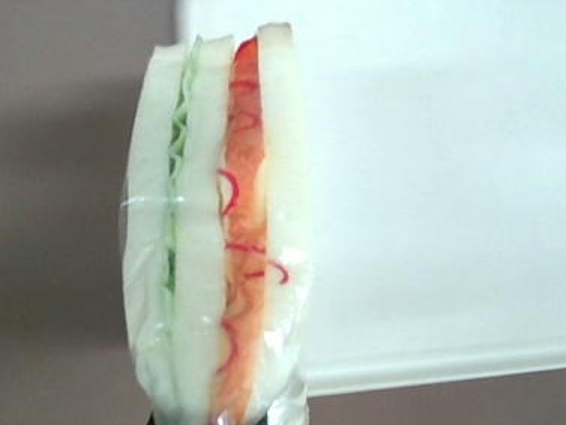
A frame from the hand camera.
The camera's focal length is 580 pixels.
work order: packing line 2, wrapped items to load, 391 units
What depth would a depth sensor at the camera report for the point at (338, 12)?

32.0 cm

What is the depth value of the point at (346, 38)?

32.4 cm

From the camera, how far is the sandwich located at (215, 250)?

13.2 cm

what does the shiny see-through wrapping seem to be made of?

thin clear plastic

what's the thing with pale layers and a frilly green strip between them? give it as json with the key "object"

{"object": "sandwich"}

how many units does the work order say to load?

the work order says to load 391 units.

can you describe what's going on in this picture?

a wrapped sandwich with green and orange-red fillings is seen up close, with its layers running up and down. behind it on the right is a plain white surface with a raised edge, and the rest of the background is a dull greyish brown.

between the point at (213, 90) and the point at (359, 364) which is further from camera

The point at (359, 364)

